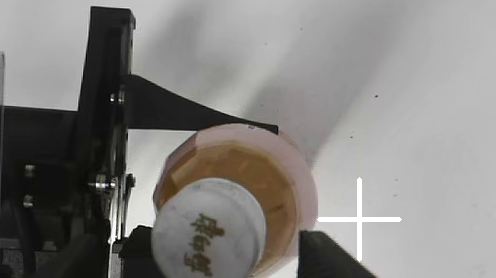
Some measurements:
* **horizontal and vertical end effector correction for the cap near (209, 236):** Right 0.3 cm and up 0.7 cm.
